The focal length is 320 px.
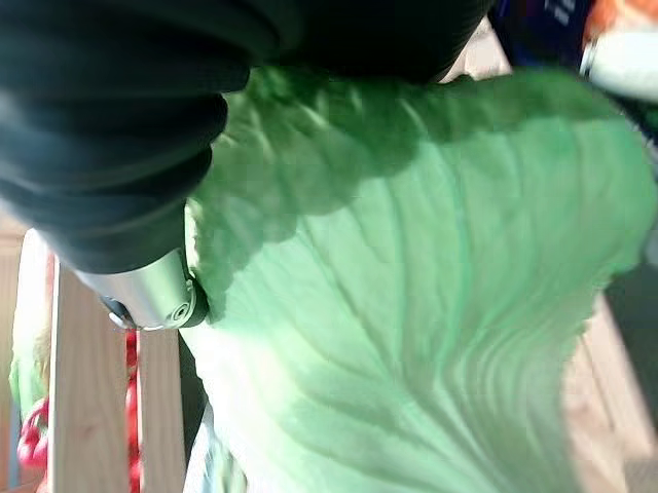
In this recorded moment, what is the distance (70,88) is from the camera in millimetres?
46

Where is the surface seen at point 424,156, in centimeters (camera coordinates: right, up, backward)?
(3.3, 3.1, -9.7)

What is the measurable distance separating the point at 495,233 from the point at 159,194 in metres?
0.093

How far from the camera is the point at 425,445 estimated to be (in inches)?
4.31

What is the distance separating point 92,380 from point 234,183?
0.225 m

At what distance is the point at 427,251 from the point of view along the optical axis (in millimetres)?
101

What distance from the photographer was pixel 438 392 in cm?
10.7

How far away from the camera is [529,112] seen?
103mm

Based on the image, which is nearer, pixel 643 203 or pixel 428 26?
pixel 428 26

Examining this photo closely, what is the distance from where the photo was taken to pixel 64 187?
0.053 meters

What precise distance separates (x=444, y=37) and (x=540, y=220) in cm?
6.6

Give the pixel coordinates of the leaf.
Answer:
(432,308)

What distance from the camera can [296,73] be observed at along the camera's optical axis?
9.7 centimetres

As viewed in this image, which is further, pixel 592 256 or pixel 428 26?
pixel 592 256

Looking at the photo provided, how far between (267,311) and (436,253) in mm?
56

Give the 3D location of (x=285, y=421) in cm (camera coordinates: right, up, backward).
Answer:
(-0.9, -5.3, -10.8)

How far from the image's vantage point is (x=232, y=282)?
10.3 cm
